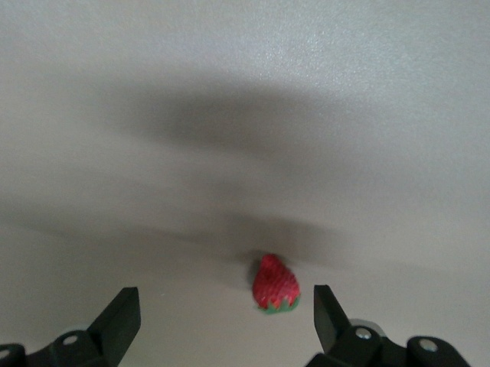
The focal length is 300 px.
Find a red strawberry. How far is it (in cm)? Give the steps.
Location: (276, 287)
Opposite edges: (276, 256), (276, 311)
Apparent span = 311 - 256 = 55 px
Physical span ≈ 3.5 cm
Distance = focal length × physical span / apparent span = 300 × 3.5 / 55 = 19.1 cm
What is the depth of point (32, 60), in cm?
17.6
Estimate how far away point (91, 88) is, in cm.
17.8
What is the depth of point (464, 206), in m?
0.18
